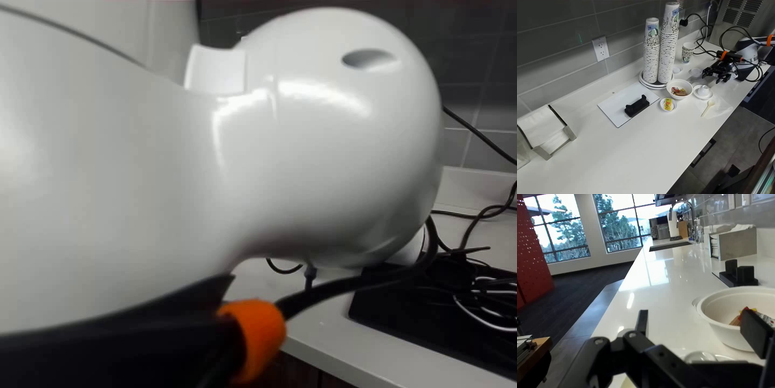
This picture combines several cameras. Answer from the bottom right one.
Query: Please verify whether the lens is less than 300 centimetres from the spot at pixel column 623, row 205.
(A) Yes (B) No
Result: B
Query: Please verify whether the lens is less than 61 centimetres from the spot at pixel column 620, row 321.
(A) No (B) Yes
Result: B
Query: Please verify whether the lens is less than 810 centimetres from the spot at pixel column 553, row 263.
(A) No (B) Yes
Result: B
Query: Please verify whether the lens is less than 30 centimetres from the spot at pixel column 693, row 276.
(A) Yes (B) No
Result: B
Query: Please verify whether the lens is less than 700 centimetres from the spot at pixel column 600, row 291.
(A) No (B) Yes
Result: B
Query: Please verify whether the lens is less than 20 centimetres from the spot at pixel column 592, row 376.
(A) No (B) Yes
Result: B
